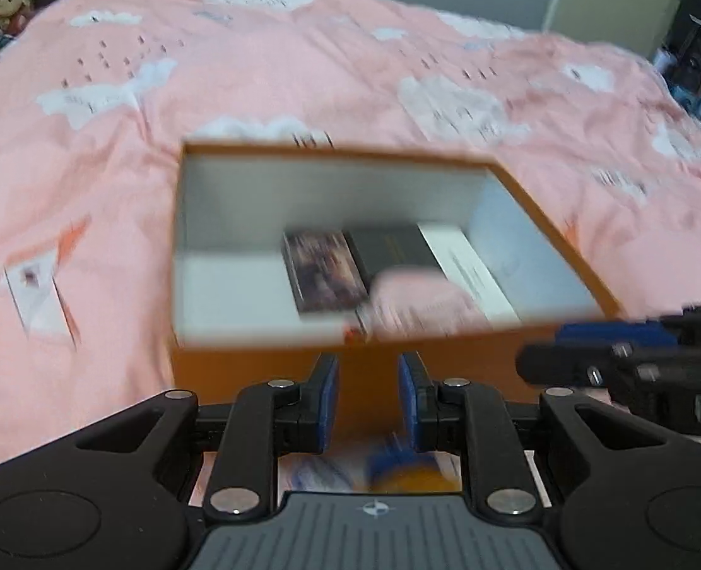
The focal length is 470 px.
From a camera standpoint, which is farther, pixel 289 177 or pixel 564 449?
pixel 289 177

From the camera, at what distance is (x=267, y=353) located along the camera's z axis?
0.726ft

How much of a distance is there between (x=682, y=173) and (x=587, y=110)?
0.245 metres

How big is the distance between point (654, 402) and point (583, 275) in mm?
252

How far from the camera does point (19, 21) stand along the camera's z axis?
134.7 cm

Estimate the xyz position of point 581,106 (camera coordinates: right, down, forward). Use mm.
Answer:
(462, -351, 810)

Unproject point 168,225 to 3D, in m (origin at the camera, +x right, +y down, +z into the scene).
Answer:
(-0.169, -0.053, 0.411)

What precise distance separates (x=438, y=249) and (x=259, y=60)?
33.0 centimetres

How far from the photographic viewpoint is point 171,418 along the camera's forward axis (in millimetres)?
86

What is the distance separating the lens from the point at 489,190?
452mm

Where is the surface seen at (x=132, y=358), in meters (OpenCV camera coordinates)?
(-0.159, 0.055, 0.316)

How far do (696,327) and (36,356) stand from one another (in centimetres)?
41.3

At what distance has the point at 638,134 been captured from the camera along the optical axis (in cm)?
76.5

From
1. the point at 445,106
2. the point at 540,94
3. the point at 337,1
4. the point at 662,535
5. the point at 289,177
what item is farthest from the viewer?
the point at 337,1

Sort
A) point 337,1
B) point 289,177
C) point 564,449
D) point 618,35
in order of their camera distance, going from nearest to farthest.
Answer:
1. point 564,449
2. point 289,177
3. point 337,1
4. point 618,35

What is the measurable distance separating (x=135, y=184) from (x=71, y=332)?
184 millimetres

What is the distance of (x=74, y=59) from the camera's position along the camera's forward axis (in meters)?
0.632

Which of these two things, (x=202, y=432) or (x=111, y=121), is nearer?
(x=202, y=432)

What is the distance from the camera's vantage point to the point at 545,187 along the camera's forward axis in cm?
51.6

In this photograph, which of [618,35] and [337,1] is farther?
[618,35]

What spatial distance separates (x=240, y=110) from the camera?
49.6 centimetres

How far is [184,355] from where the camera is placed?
21.0 cm

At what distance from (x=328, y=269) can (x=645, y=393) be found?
1.066ft
